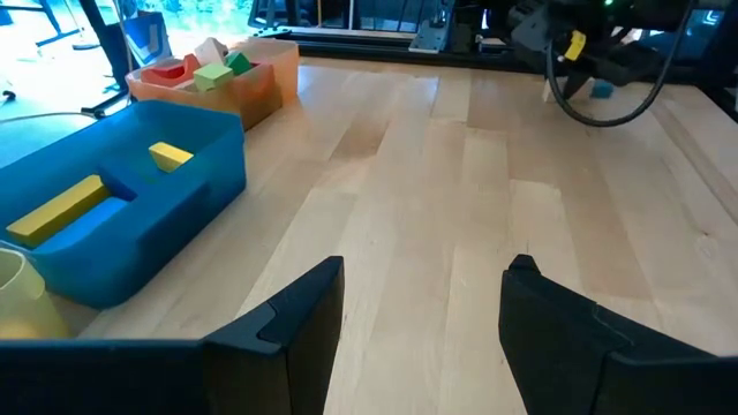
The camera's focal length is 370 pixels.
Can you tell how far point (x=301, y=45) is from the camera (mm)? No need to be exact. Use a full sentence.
Seen from the camera, point (x=301, y=45) lies at a depth of 650 millimetres.
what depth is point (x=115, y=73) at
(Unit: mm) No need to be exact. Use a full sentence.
Measured from the camera, point (x=115, y=73) is 2540 millimetres away.
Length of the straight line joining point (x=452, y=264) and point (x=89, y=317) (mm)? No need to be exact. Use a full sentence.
The segment joining point (x=452, y=264) and point (x=89, y=317) has a length of 260 millimetres.
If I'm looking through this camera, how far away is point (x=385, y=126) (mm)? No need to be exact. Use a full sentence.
The range from the camera to point (x=385, y=126) is 456 millimetres.
